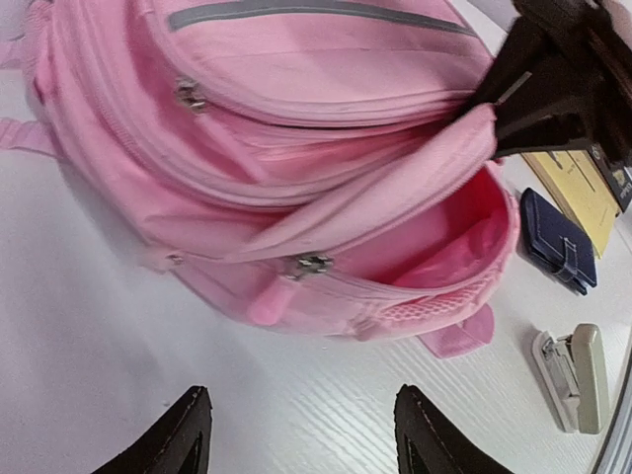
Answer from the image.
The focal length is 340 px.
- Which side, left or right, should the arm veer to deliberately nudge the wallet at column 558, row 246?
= right
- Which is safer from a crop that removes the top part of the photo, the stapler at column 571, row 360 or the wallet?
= the stapler
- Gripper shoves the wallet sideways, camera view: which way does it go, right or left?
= right
